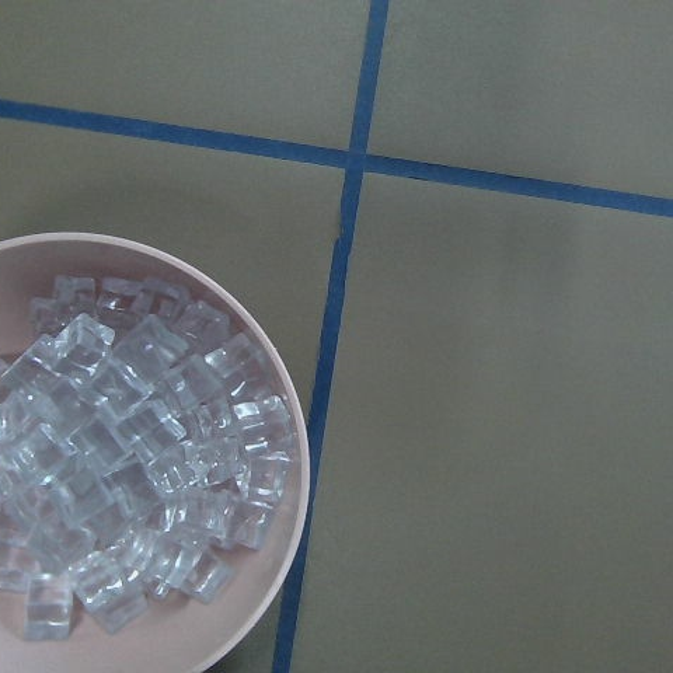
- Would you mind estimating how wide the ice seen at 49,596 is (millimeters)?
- about 21 mm
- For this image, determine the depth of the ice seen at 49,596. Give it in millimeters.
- about 313 mm
